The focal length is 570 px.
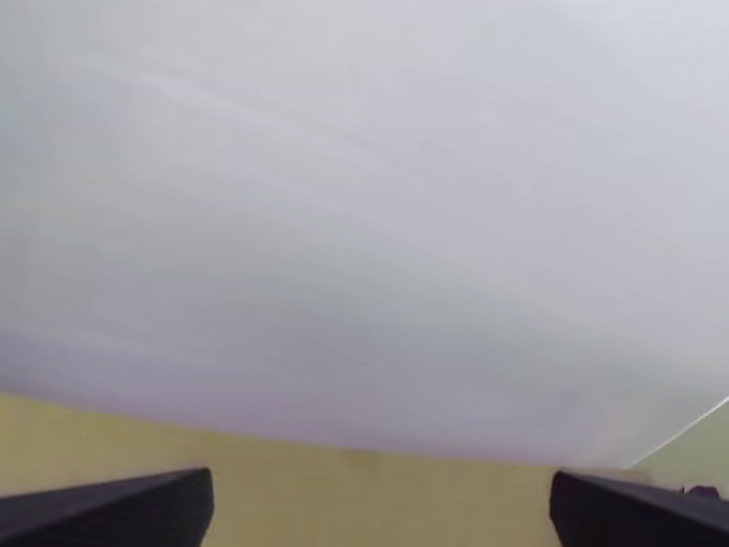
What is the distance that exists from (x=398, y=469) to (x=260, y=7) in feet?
1.537

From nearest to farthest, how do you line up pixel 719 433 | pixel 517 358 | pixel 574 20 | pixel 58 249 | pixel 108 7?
pixel 108 7 < pixel 574 20 < pixel 58 249 < pixel 517 358 < pixel 719 433

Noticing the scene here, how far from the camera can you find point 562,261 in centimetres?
61.2

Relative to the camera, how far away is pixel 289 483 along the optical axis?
0.503 metres

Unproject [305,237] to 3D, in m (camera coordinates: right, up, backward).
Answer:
(-0.053, 0.033, -0.518)

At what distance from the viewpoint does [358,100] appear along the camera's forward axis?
0.428m

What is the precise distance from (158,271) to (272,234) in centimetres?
11.3

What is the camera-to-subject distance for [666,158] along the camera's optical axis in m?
0.529

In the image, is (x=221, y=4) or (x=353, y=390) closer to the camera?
(x=221, y=4)

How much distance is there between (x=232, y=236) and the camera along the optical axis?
1.631ft

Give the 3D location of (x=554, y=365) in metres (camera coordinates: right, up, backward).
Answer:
(0.269, -0.127, -0.771)

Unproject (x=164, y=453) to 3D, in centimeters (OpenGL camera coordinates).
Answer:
(-17.4, -15.1, -45.5)

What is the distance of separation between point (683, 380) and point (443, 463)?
576mm

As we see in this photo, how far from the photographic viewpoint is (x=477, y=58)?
1.384 feet

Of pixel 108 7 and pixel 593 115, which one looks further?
pixel 593 115

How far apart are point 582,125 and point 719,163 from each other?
208mm

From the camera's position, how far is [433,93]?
1.437 ft

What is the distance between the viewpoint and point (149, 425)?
46.5 cm

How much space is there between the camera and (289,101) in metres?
0.417

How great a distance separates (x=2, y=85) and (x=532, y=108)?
42.3 cm

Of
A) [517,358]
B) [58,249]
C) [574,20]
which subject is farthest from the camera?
[517,358]

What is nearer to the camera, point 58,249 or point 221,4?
point 221,4

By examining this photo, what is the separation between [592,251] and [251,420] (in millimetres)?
472
